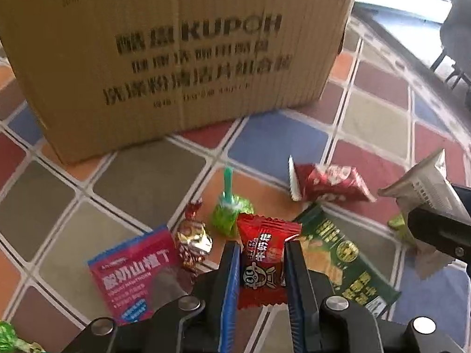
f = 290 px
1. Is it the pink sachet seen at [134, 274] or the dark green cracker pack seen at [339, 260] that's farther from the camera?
dark green cracker pack
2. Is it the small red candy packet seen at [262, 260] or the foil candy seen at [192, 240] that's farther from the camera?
foil candy
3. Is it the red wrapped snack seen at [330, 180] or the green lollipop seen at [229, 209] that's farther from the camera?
red wrapped snack
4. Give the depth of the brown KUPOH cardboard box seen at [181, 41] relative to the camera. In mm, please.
149
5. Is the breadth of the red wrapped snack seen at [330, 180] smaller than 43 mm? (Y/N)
Y
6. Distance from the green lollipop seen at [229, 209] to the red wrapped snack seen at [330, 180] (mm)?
72
